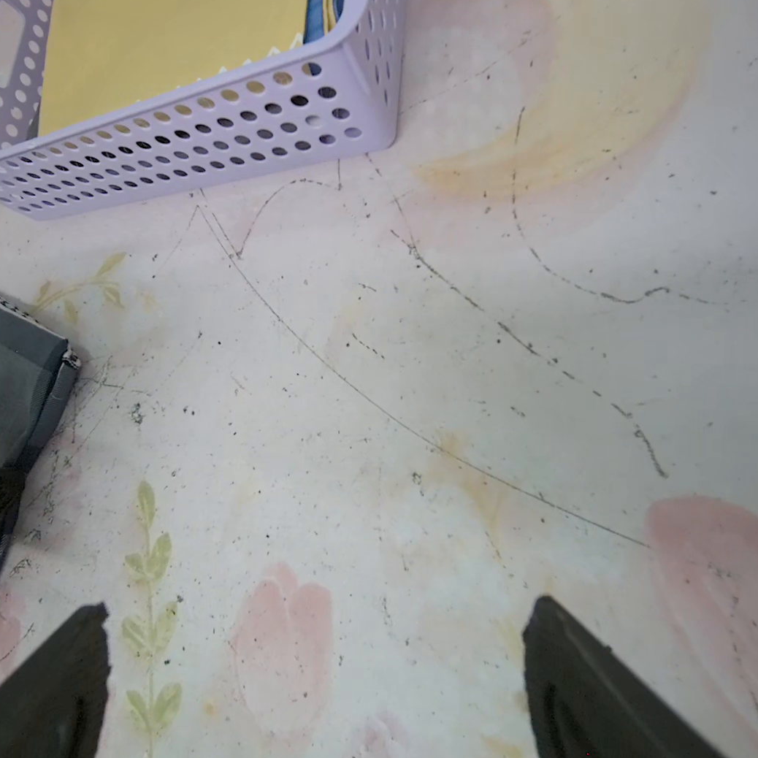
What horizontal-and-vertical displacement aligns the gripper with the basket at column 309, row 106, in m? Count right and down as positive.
(-0.002, -0.080)
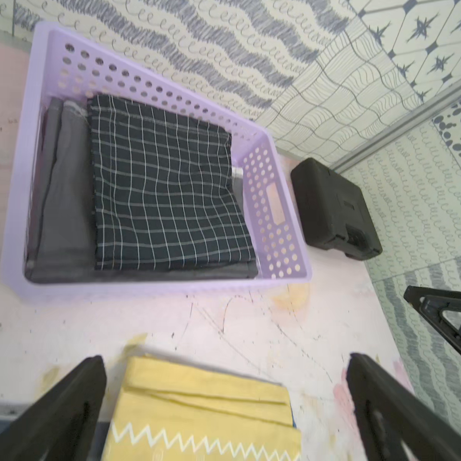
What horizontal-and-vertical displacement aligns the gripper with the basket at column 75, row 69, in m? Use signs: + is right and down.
(-0.169, -0.102)
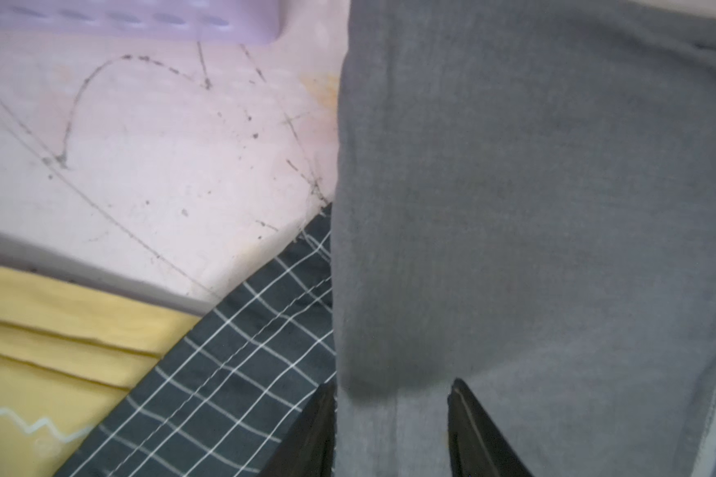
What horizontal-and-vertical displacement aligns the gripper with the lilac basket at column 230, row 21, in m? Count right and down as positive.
(-0.056, -0.109)
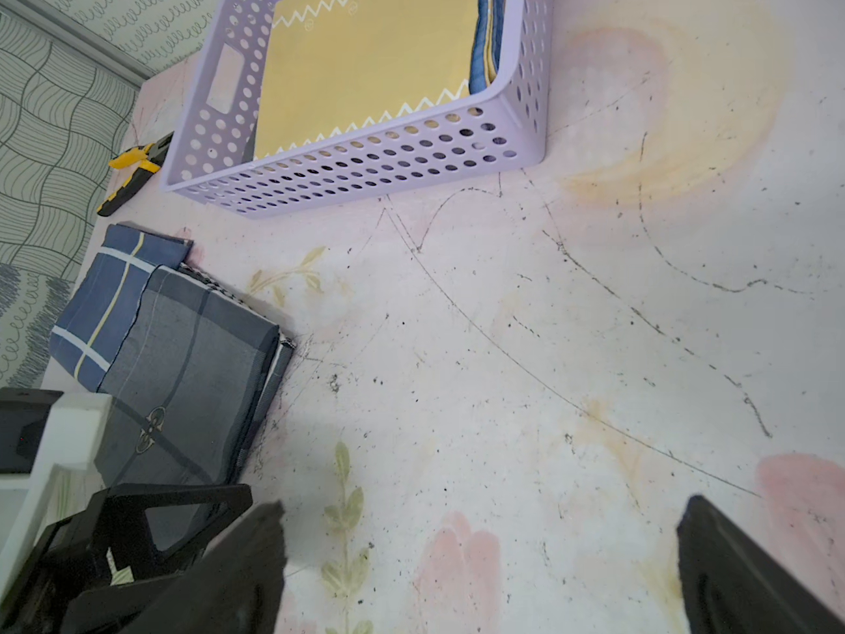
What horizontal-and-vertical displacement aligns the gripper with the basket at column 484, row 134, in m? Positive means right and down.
(+0.003, -0.041)
